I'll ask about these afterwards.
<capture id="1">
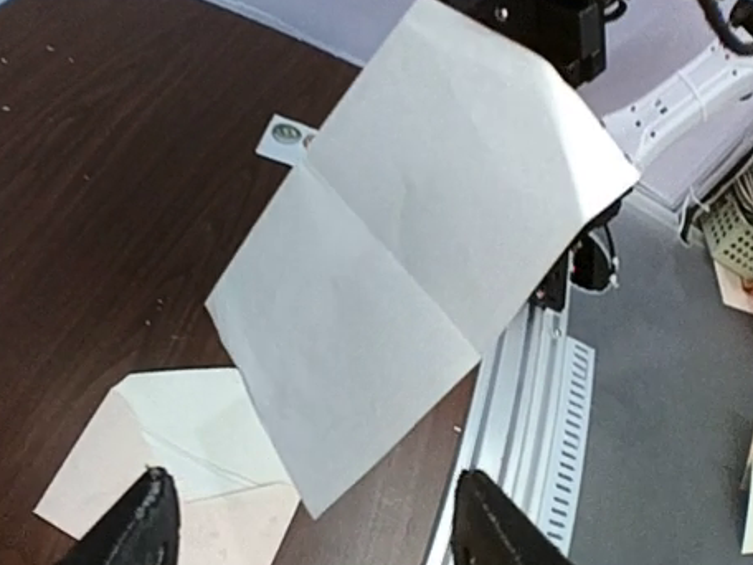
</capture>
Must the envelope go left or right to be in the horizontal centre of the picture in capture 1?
right
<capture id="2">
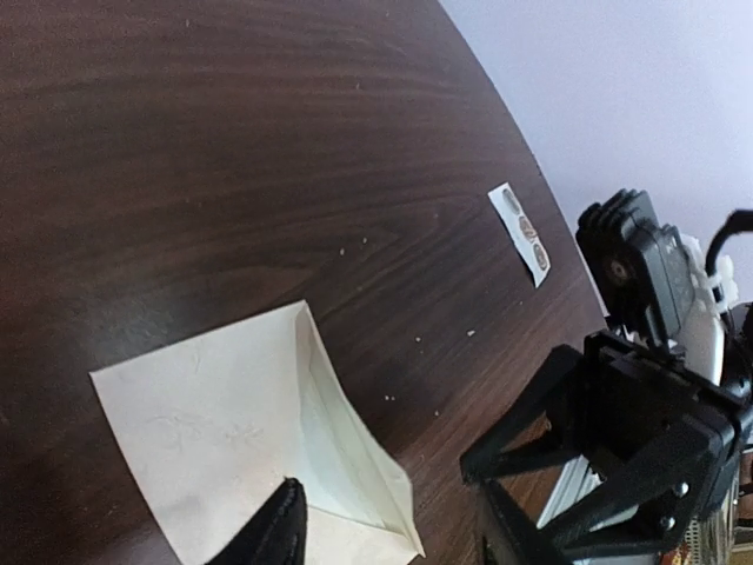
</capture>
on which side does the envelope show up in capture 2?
left
